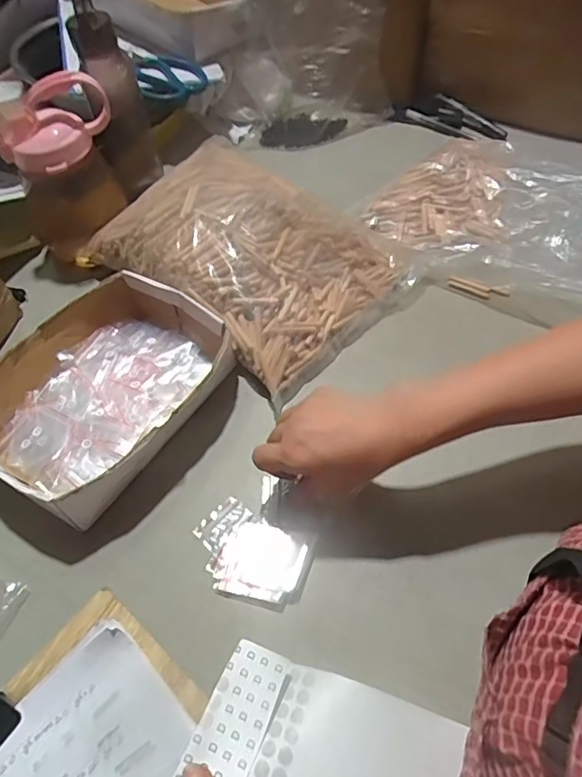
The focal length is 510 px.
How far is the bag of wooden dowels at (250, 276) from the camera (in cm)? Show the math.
Endpoints: (162, 177), (355, 342)
True size ≈ 30.5 cm
Apparent size = √((355 − 162)² + (342 − 177)²) = 254 px
Distance = focal length × true size / apparent size = 510 × 30.5 / 254 = 61.2 cm
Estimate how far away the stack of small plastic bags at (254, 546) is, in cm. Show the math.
Endpoints: (193, 531), (305, 581)
True size ≈ 10.8 cm
Apparent size = √((305 − 193)² + (581 − 531)²) = 123 px
Distance = focal length × true size / apparent size = 510 × 10.8 / 123 = 44.8 cm
